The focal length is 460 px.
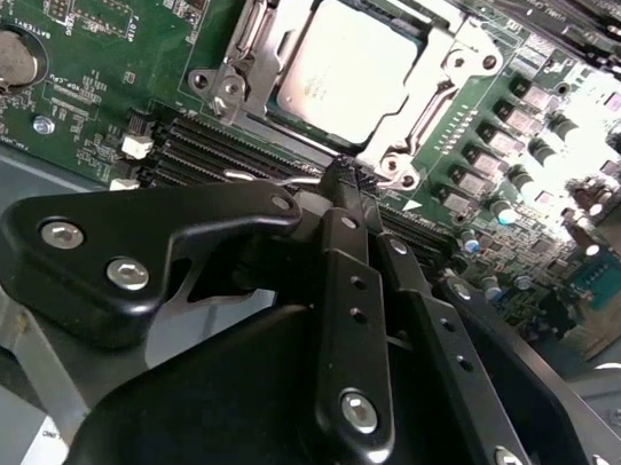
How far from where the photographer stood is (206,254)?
9.6 centimetres

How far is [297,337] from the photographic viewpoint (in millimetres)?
82

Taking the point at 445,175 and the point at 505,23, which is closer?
the point at 505,23

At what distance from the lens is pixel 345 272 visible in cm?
9.3

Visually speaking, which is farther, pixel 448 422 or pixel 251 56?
pixel 251 56

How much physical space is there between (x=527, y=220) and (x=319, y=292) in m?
0.153

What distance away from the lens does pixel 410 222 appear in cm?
20.6

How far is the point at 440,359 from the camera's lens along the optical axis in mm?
81

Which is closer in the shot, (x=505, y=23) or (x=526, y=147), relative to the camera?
(x=505, y=23)

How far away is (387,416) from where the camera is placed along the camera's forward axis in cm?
6.5

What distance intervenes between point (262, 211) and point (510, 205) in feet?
0.440

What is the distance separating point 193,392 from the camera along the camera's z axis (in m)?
0.063

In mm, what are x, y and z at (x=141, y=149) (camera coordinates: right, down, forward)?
(-64, -31, 170)

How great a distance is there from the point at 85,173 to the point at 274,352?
0.158 meters

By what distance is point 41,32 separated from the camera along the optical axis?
16.5cm

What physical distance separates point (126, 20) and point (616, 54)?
0.174 metres

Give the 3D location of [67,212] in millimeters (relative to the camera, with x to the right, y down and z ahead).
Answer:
(-42, -3, 78)
